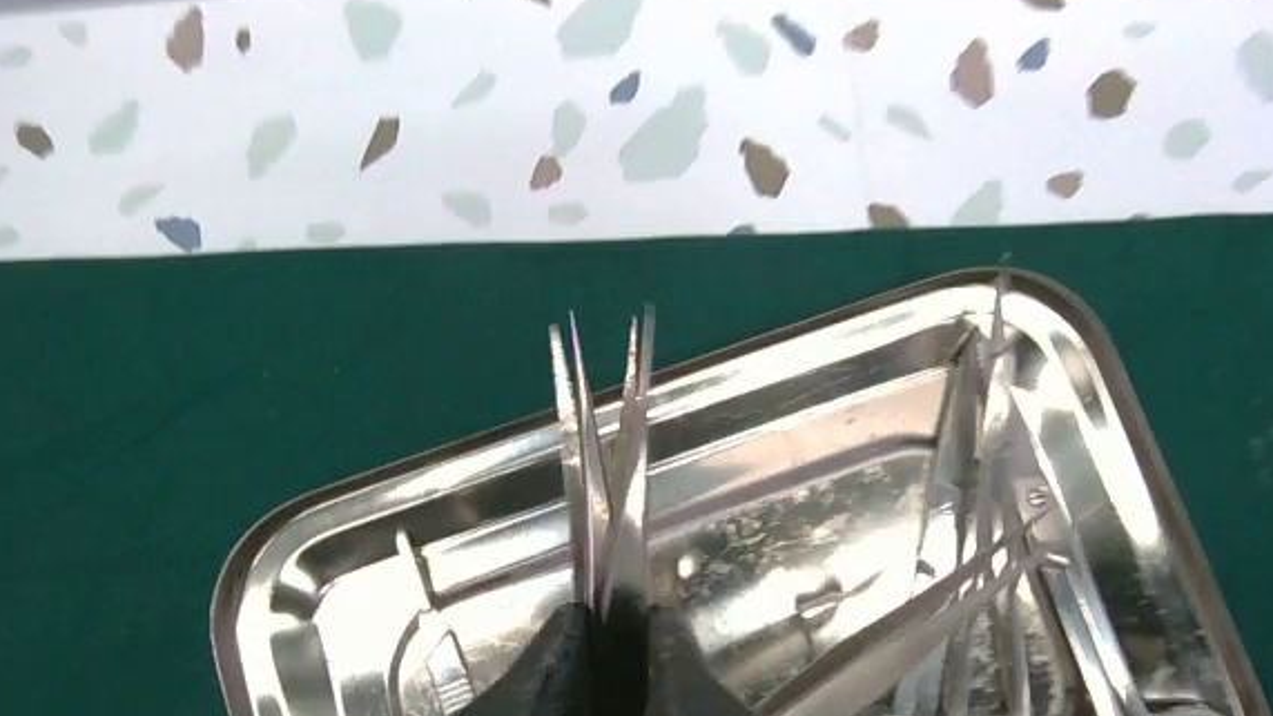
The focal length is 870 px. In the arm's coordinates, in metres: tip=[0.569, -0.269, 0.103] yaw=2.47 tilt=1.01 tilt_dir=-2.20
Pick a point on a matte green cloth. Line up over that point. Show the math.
Matte green cloth: at (137, 404)
Where the gripper would land: (624, 616)
Offset right in the picture: about -0.149 m
Offset up in the picture: about 0.059 m
Picture right, in the arm's axes = (cos(yaw), sin(yaw)) = (cos(2.47), sin(2.47)) = (-0.783, 0.622)
Picture up, in the arm's axes = (-sin(yaw), cos(yaw)) = (-0.622, -0.783)
Move = offset right * picture right + offset up * picture up = -0.149 * (-0.783, 0.622) + 0.059 * (-0.622, -0.783) = (0.080, -0.139) m
Target = tip + move = (0.569, -0.269) + (0.080, -0.139) = (0.649, -0.408) m
Length of the move = sqrt(0.080^2 + (-0.139)^2) = 0.160 m
Lined up to begin with (within 0.02 m)? 0.160 >= 0.02, so no
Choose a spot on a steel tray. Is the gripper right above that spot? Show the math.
Steel tray: at (792, 438)
Where the gripper would land: (624, 616)
Offset right in the picture: about 0.037 m
Offset up in the picture: about 0.048 m
Picture right, in the arm's axes = (cos(yaw), sin(yaw)) = (cos(2.47), sin(2.47)) = (-0.783, 0.622)
Picture up, in the arm's axes = (-sin(yaw), cos(yaw)) = (-0.622, -0.783)
Move = offset right * picture right + offset up * picture up = 0.037 * (-0.783, 0.622) + 0.048 * (-0.622, -0.783) = (-0.059, -0.015) m
Target = tip + move = (0.569, -0.269) + (-0.059, -0.015) = (0.510, -0.284) m
Length of the move = sqrt((-0.059)^2 + (-0.015)^2) = 0.061 m
Lined up (within 0.02 m)? 0.061 >= 0.02, so no
